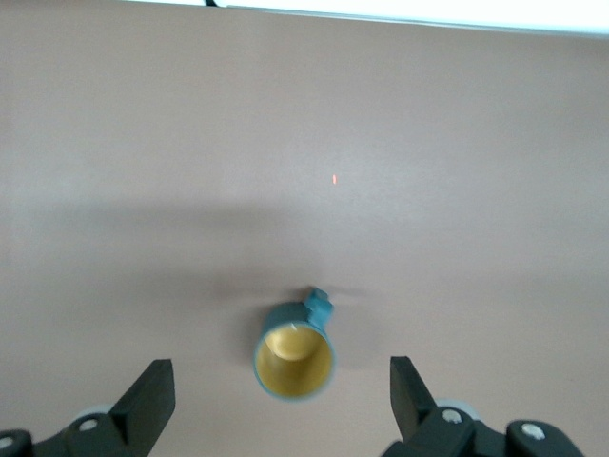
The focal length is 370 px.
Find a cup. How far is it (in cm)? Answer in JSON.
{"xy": [295, 357], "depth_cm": 45.6}
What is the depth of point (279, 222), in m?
0.450
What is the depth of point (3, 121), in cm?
42.6
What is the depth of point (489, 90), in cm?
44.9
